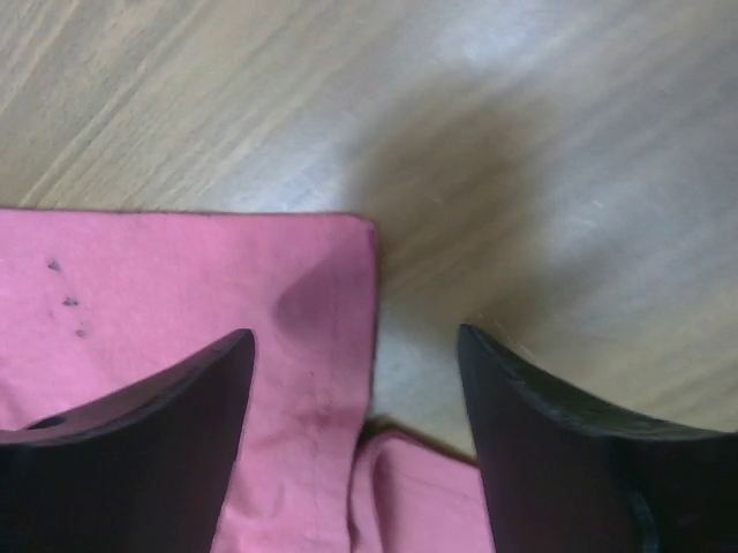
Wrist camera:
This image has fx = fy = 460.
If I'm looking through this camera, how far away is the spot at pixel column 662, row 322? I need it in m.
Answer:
0.137
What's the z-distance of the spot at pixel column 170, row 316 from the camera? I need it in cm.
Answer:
17.4
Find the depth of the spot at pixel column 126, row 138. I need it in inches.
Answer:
6.0
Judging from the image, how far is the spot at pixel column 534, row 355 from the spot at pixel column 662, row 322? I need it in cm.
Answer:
3.9
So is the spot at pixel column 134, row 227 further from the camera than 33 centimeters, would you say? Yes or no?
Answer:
No
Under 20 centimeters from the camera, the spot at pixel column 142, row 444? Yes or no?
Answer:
Yes
